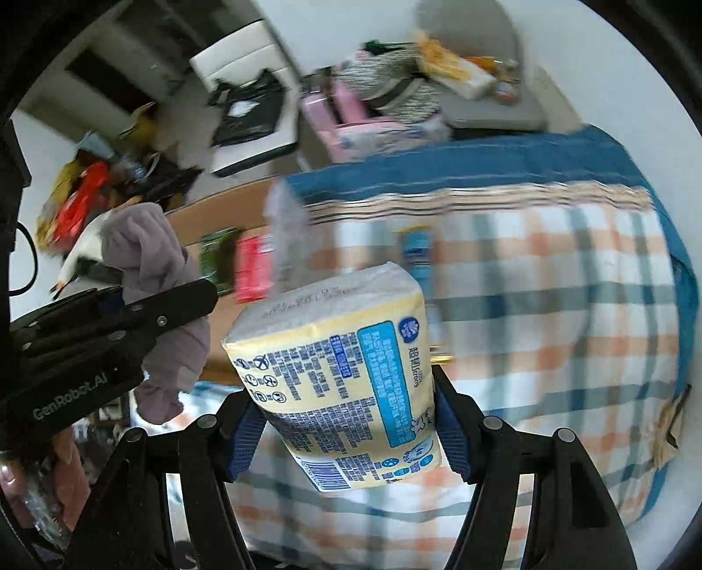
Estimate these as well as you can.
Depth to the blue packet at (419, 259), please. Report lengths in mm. 325 millimeters
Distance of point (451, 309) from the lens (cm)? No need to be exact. 32 centimeters
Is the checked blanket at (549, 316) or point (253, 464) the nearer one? the checked blanket at (549, 316)
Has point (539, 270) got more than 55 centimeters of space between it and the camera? no
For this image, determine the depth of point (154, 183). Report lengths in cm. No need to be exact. 147 centimeters
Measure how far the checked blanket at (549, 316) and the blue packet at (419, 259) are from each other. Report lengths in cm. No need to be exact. 18 centimeters
